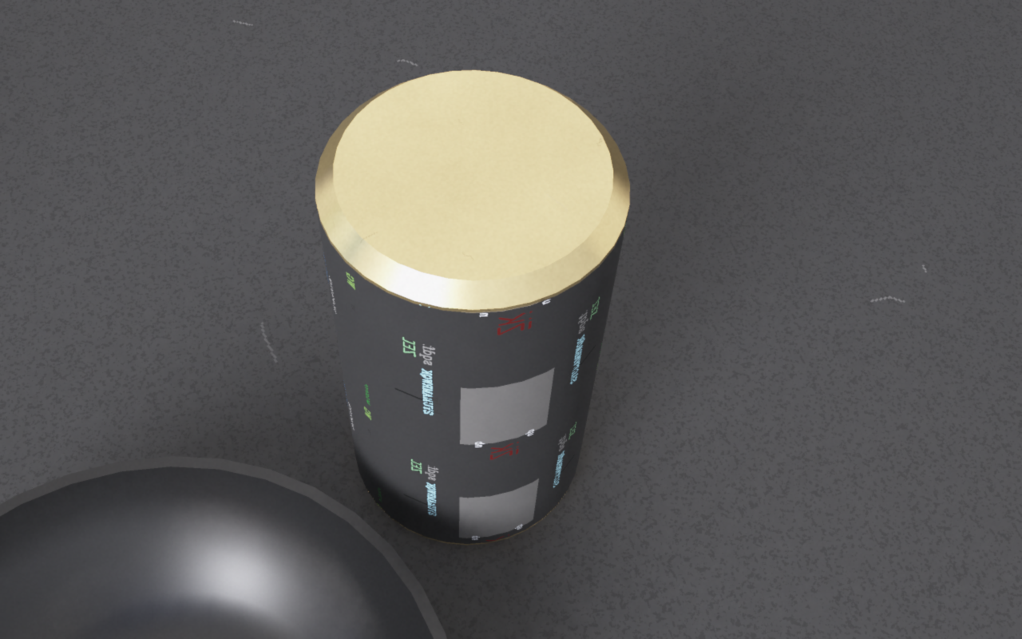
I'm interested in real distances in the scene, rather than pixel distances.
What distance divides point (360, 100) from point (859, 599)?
0.242m

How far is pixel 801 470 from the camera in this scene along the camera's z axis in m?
0.331

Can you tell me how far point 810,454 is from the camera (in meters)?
0.334

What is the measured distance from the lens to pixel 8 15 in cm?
42.7

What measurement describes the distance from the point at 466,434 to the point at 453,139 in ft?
0.222

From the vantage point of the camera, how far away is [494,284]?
214 mm

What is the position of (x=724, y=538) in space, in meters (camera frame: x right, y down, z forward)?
(0.061, 0.063, 0.317)

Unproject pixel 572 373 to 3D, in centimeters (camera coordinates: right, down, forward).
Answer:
(1.4, 1.2, 25.2)

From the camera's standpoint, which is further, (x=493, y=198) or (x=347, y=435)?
(x=347, y=435)

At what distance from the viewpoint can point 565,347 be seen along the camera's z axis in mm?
239

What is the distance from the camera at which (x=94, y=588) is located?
288mm

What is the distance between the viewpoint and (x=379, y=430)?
271 millimetres

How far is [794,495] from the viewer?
0.326 m

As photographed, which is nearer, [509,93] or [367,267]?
[367,267]

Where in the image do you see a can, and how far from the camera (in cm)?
(470, 294), 21.4 cm

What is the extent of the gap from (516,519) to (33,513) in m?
0.124

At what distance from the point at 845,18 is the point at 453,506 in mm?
276

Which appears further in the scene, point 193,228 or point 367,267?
point 193,228
